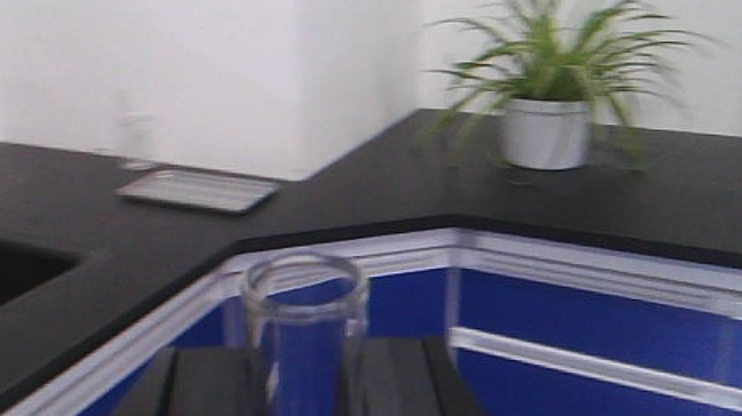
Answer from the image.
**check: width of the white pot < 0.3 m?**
yes

